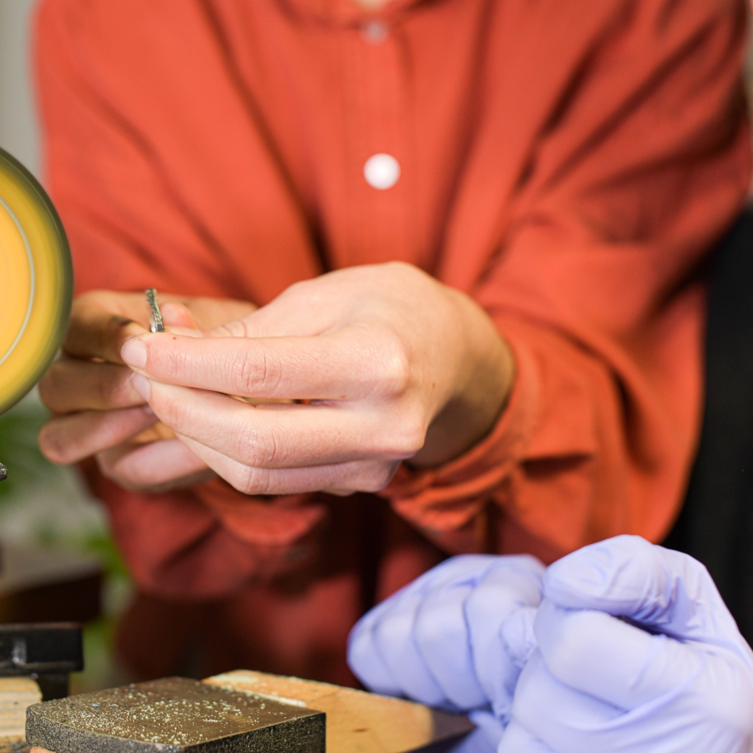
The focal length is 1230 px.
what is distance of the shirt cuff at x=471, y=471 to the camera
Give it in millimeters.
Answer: 571 mm.
